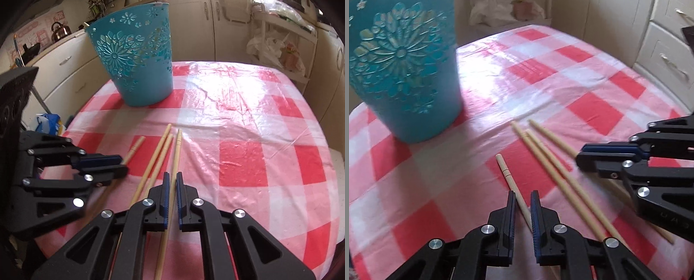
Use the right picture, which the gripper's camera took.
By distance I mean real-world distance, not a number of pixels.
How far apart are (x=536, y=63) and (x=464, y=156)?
0.606 ft

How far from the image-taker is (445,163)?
5.77 inches

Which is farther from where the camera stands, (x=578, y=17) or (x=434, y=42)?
(x=578, y=17)

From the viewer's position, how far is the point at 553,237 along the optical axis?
70 millimetres

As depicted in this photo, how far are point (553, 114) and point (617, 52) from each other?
2.501 feet

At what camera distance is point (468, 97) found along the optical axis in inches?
7.96

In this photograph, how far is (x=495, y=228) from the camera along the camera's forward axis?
0.074 m

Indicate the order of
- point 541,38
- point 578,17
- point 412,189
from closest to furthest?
point 412,189 → point 541,38 → point 578,17

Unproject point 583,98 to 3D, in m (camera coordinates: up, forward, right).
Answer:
(0.054, 0.202, 0.079)

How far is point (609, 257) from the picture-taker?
5.0 centimetres

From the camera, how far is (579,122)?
0.584ft

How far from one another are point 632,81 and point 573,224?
0.256 metres

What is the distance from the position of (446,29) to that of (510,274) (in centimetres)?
19.5

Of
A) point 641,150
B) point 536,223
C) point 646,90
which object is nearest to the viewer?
point 536,223

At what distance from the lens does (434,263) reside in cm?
4.7

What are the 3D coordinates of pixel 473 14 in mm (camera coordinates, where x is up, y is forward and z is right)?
(557, 575, -205)

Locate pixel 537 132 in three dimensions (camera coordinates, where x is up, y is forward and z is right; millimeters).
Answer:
(7, 168, 16)

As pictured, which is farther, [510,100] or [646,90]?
[646,90]

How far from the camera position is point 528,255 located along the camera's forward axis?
101 millimetres

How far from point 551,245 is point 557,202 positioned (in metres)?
0.063

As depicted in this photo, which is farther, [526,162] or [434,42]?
[526,162]

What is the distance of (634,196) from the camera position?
0.078m

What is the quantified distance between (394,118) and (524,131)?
0.129 metres
